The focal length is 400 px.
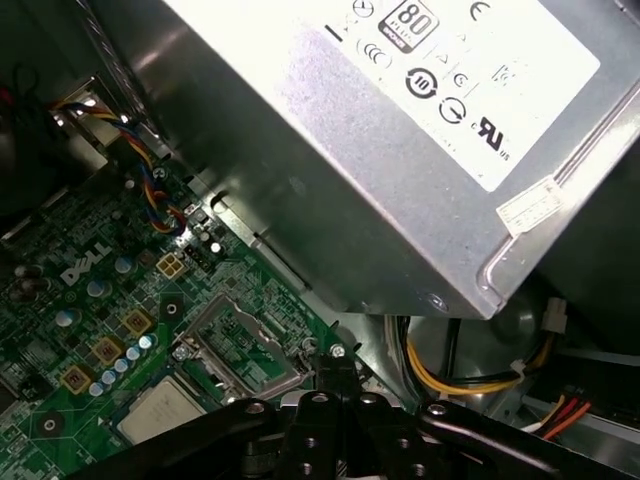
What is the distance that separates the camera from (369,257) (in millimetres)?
100

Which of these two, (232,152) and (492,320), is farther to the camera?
(492,320)

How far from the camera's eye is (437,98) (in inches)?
3.12

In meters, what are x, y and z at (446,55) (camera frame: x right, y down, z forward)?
(0.026, -0.040, 0.081)

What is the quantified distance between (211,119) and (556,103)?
88 mm

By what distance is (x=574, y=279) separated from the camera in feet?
0.678

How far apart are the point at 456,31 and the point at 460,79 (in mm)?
11

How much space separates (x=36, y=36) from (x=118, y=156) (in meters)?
0.063

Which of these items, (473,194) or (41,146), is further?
(41,146)

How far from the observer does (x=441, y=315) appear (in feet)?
0.304

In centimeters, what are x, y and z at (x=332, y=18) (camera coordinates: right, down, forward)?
(0.3, -4.6, 7.8)

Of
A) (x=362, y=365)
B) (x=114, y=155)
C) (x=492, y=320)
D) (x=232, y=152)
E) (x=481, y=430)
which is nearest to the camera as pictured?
(x=481, y=430)

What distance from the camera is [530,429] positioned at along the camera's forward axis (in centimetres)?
17.8

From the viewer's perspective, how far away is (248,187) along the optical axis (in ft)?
0.484

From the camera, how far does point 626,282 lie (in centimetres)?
18.1

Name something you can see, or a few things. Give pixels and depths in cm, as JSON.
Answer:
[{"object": "chip", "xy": [159, 410], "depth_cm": 18.7}, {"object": "grey power supply", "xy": [400, 151], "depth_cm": 7.7}]

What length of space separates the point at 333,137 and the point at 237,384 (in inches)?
6.23

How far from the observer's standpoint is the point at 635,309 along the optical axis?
7.51 inches
